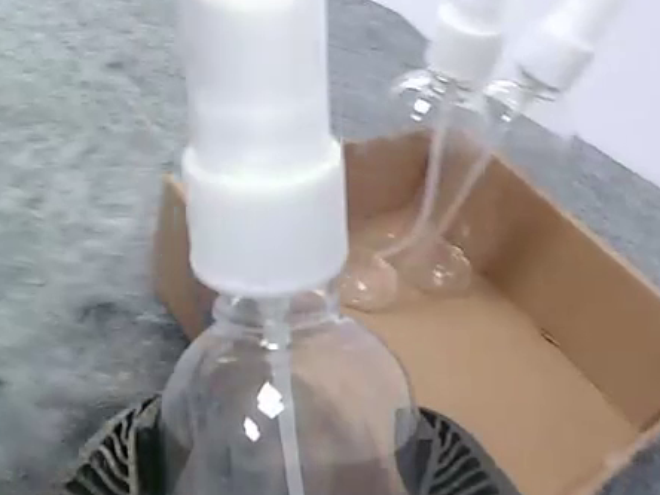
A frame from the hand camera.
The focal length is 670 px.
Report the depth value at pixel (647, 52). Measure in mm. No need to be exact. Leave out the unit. 430
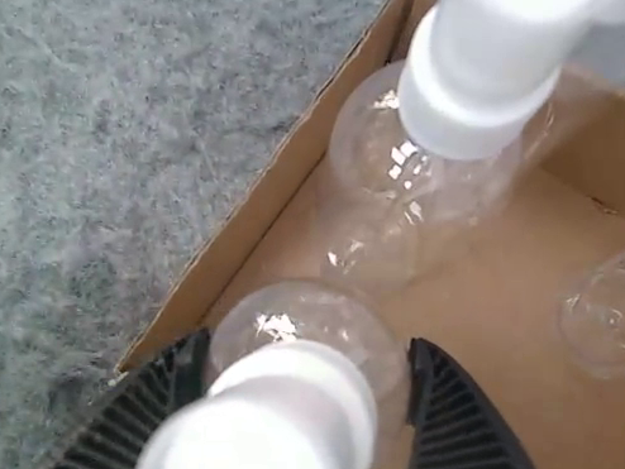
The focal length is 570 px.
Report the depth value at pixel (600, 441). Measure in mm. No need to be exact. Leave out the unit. 194
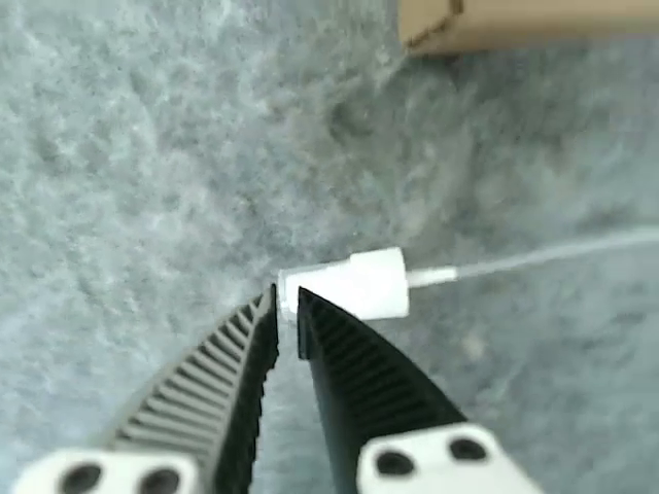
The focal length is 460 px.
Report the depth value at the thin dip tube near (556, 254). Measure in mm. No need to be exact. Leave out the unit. 156
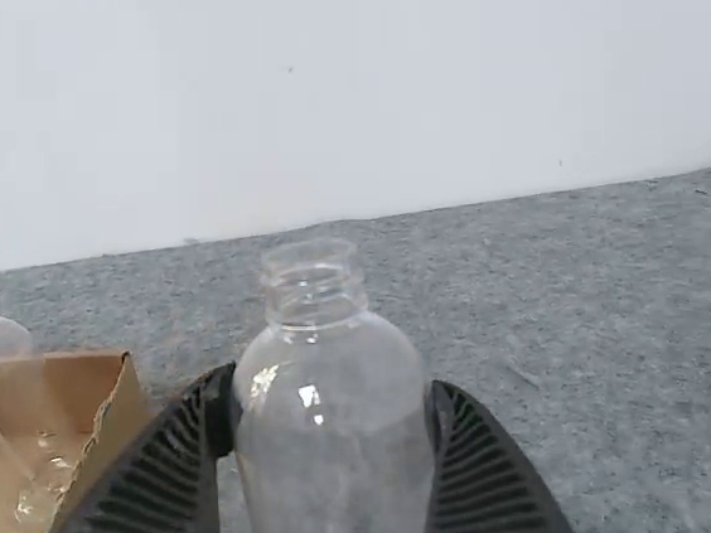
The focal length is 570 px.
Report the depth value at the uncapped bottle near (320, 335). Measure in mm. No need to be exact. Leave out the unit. 121
